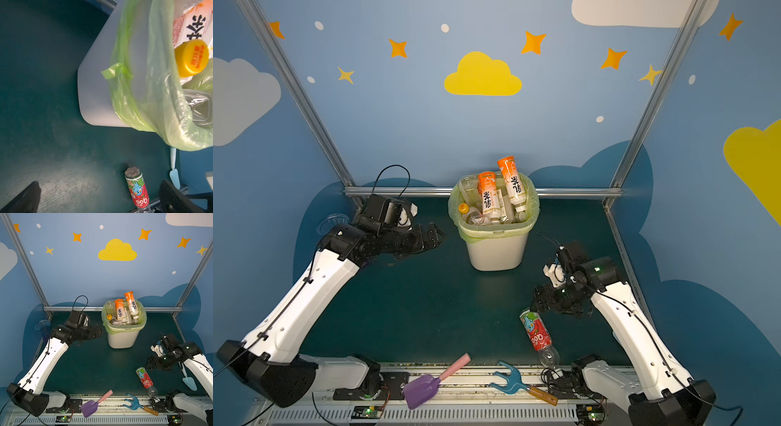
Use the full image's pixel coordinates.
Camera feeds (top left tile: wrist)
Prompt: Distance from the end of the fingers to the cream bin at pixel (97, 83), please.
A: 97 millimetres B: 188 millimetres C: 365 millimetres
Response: B

